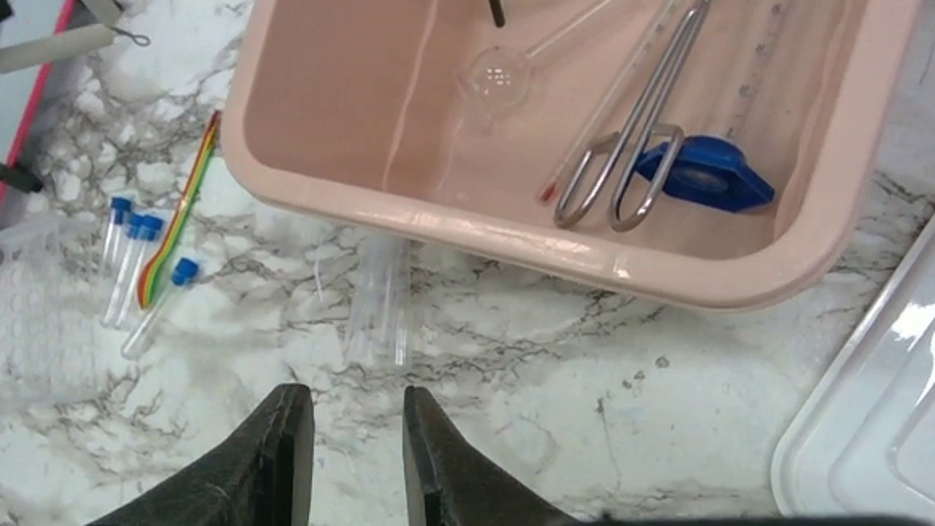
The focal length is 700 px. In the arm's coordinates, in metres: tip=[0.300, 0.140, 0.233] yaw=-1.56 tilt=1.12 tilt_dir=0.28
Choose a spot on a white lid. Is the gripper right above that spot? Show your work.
White lid: at (934, 436)
Going straight down, the gripper lands at: (588, 417)
Offset right in the picture ≈ 0.132 m
Offset up in the picture ≈ -0.009 m
Picture right, in the arm's axes = (cos(yaw), sin(yaw)) = (cos(-1.56), sin(-1.56)) = (0.011, -1.000)
Picture up, in the arm's axes = (-sin(yaw), cos(yaw)) = (1.000, 0.011)
Move = offset right × picture right + offset up × picture up = 0.132 × (0.011, -1.000) + (-0.009) × (1.000, 0.011) = (-0.008, -0.132) m
New position = tip + move = (0.300, 0.140) + (-0.008, -0.132) = (0.292, 0.008) m
Length of the move = √((-0.008)² + (-0.132)²) = 0.132 m
Lined up (within 0.02 m)? 0.132 ≥ 0.02, so no
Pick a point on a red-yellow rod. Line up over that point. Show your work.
Red-yellow rod: at (177, 222)
Going straight down, the gripper lands at: (588, 417)
Offset right in the picture ≈ -0.265 m
Offset up in the picture ≈ 0.135 m
Picture right, in the arm's axes = (cos(yaw), sin(yaw)) = (cos(-1.56), sin(-1.56)) = (0.011, -1.000)
Picture up, in the arm's axes = (-sin(yaw), cos(yaw)) = (1.000, 0.011)
Move = offset right × picture right + offset up × picture up = -0.265 × (0.011, -1.000) + 0.135 × (1.000, 0.011) = (0.132, 0.266) m
New position = tip + move = (0.300, 0.140) + (0.132, 0.266) = (0.432, 0.406) m
Length of the move = √(0.132² + 0.266²) = 0.297 m
Lined up to begin with (within 0.02 m)? 0.297 ≥ 0.02, so no
